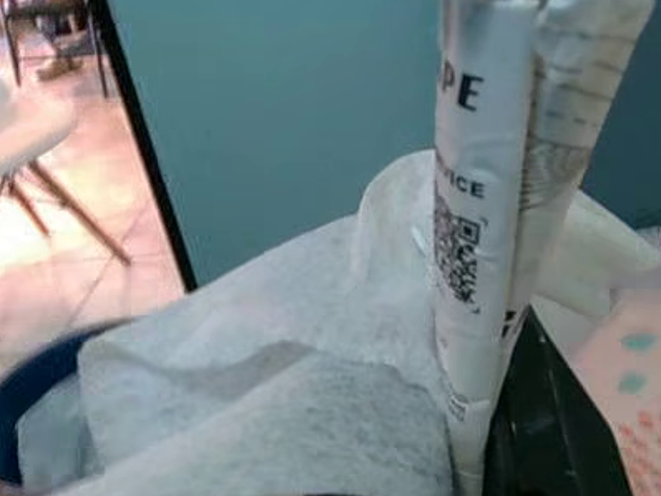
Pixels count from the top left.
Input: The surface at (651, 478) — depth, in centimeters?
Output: 32.2 cm
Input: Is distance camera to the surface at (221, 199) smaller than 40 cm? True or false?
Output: false
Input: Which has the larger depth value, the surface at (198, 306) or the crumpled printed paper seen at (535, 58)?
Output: the surface at (198, 306)
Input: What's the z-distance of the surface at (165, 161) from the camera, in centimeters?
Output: 88.3 cm
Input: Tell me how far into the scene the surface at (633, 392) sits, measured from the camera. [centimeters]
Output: 35.7 cm
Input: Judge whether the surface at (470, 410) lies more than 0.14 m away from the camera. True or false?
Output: false
